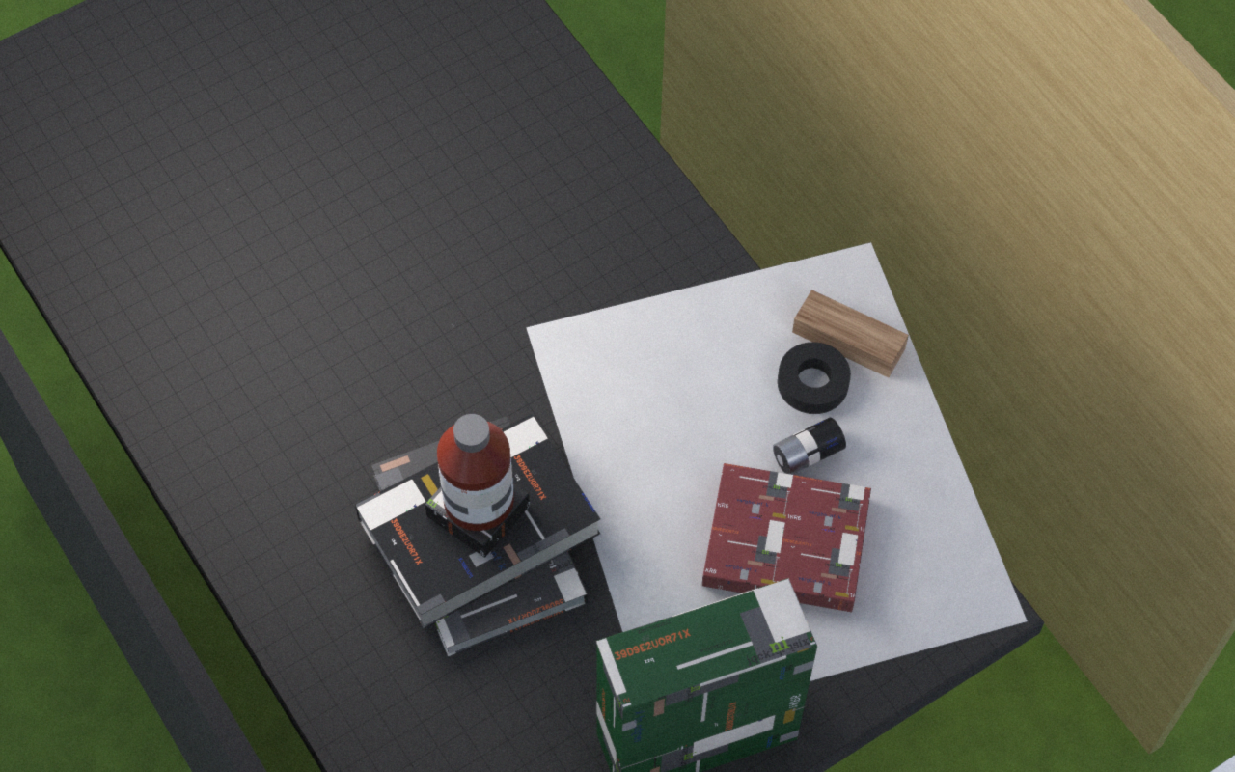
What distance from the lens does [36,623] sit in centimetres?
295.1

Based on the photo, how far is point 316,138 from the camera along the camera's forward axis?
228.6 cm

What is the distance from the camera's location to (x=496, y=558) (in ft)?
6.564

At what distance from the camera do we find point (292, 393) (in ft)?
7.026

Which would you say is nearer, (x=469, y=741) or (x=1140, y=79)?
(x=469, y=741)

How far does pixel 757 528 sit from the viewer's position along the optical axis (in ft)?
6.720

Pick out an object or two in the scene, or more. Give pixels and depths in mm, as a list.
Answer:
- battery (809, 446): 2081 mm

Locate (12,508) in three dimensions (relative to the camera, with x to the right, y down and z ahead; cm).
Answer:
(-82.0, 16.5, 303.4)

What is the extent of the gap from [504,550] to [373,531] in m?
0.119

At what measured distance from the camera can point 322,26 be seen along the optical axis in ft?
7.731

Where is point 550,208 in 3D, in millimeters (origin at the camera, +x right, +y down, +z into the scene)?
(-67, -178, 2246)

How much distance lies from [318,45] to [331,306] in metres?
0.320

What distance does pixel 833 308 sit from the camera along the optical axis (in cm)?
215.9

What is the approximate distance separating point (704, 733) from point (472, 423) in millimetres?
325

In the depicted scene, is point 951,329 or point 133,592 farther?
point 951,329

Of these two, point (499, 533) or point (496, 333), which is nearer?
point (499, 533)

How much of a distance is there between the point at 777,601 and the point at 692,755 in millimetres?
188

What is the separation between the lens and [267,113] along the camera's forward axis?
2.301 meters
